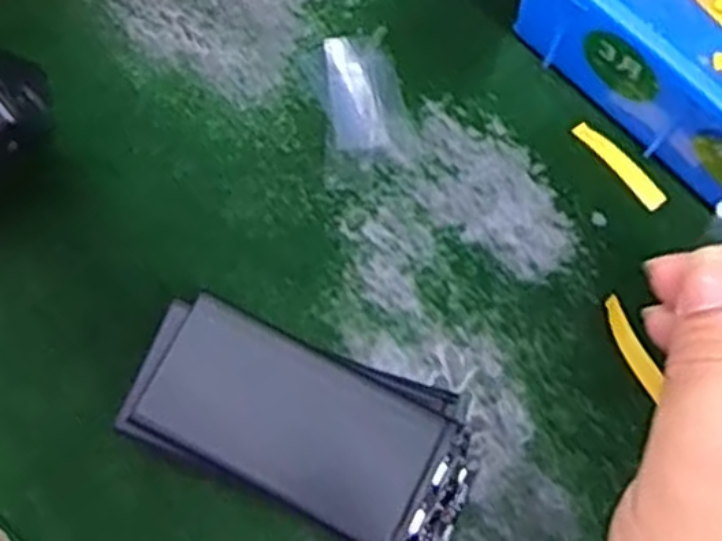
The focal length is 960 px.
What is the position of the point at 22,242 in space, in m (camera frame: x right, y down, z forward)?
(-0.113, -0.009, 0.317)

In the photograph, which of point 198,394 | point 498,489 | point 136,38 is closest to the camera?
point 198,394

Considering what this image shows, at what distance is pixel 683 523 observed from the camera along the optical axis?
0.193 metres

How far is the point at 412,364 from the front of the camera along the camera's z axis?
316mm

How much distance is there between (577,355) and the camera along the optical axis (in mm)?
321

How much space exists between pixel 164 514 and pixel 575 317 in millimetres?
148

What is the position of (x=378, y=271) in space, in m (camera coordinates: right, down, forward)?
(0.006, 0.000, 0.323)

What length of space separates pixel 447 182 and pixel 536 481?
0.338 ft

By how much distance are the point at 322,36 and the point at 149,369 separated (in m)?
0.138

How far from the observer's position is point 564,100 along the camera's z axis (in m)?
0.339

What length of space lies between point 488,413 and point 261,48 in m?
0.150

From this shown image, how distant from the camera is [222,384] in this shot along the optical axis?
0.915 ft

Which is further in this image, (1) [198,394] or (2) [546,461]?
(2) [546,461]

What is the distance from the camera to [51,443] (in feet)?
0.996

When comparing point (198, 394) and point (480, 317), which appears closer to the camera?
point (198, 394)

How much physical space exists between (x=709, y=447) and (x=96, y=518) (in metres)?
0.188

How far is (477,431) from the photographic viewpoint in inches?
12.27

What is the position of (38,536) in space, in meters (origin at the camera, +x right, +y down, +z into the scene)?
(-0.099, 0.082, 0.296)

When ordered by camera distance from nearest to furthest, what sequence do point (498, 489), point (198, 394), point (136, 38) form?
point (198, 394) < point (498, 489) < point (136, 38)

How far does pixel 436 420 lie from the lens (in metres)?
0.282

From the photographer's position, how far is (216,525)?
0.989 ft

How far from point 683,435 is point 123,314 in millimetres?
185

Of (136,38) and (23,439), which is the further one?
(136,38)
